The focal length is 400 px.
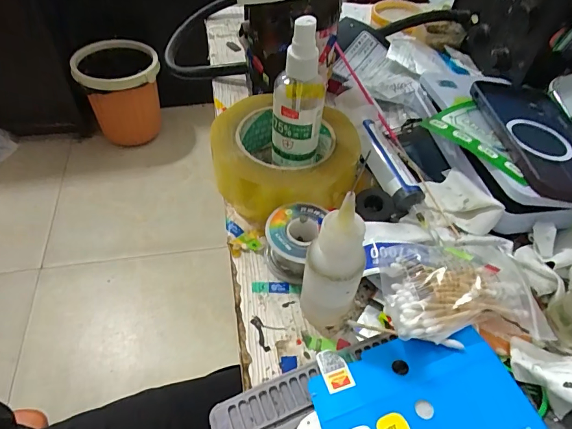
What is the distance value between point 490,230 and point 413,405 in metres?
0.148

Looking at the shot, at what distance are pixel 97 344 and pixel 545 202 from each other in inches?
39.93

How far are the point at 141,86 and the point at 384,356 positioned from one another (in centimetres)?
126.8

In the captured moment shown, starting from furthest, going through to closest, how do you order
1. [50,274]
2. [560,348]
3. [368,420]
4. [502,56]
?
[50,274] > [502,56] > [560,348] > [368,420]

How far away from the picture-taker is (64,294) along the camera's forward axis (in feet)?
3.558

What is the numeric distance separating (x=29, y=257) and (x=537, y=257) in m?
1.247

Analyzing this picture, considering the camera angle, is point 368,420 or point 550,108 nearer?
point 368,420

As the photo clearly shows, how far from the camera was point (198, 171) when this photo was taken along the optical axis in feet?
4.473

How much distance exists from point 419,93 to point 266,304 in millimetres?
274

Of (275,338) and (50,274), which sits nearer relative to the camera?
(275,338)

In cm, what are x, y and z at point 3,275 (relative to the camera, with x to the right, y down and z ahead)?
(-77.9, 16.8, 110.2)

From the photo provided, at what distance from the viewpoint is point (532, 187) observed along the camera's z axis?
0.289 metres

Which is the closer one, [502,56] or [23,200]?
[502,56]

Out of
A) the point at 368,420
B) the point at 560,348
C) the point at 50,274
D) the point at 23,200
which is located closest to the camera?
the point at 368,420

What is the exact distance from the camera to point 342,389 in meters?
0.238

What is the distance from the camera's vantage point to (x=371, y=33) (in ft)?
1.624

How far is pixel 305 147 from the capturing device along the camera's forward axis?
325mm

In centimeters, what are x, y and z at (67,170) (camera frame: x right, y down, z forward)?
(-76.1, -15.4, 138.7)

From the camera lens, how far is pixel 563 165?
32.1 cm

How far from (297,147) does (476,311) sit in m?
0.173

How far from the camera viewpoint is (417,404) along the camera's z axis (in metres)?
0.229

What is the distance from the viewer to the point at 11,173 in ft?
4.428

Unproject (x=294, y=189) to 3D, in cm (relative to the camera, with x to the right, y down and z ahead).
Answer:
(0.6, -2.0, 31.6)
